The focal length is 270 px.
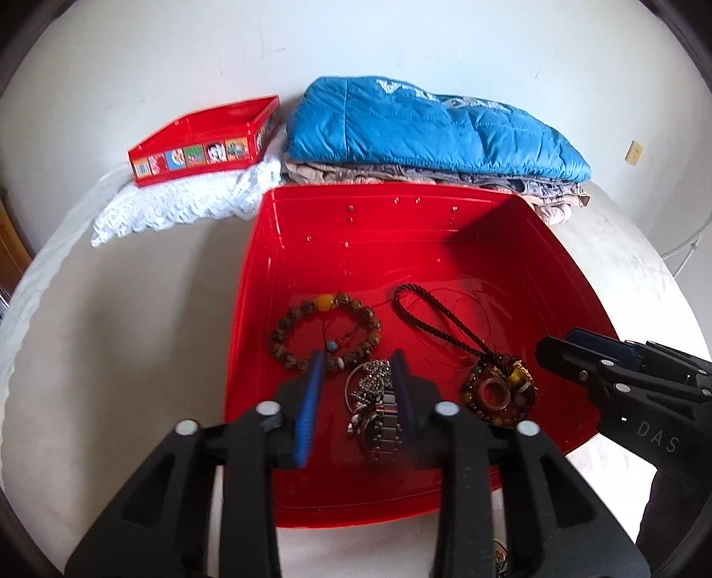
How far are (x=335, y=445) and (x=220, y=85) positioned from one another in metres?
0.65

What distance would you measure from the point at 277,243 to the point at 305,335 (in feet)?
0.31

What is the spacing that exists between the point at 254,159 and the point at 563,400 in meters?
0.45

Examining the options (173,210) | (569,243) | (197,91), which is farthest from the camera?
(197,91)

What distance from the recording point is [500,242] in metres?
0.26

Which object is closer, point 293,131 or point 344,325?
point 344,325

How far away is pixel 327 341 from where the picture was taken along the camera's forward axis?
0.20 meters

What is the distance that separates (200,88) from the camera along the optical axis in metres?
0.39

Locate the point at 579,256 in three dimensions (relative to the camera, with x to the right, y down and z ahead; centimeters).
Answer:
(31.0, -5.0, 28.6)

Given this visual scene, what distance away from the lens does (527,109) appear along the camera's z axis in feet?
1.50

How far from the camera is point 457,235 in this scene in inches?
10.74

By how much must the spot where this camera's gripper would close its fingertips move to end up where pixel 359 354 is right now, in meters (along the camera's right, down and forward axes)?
(0.001, 0.007, 0.054)

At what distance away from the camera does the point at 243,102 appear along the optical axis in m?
0.43

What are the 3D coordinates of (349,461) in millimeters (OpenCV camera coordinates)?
(-5, 102, 142)

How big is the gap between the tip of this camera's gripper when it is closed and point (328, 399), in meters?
0.06

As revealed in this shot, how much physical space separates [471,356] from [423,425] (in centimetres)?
13.7

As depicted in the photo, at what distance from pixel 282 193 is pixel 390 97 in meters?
0.24

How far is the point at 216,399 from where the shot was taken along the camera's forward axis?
15.9cm

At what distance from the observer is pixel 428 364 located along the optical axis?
18.8 cm

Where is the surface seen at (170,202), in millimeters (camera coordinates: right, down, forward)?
(-238, -114, 275)

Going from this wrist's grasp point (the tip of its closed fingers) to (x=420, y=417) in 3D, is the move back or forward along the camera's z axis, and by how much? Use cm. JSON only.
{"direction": "back", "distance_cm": 5.3}

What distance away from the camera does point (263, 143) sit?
0.35 metres

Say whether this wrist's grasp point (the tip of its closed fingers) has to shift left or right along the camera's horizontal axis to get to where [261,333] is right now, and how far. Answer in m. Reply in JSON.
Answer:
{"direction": "left", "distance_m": 0.068}

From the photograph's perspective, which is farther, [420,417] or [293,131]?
[293,131]

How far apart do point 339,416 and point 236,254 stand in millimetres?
180

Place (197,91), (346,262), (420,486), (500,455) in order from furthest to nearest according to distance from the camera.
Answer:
(197,91) > (346,262) > (420,486) > (500,455)

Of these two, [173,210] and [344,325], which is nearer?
[344,325]
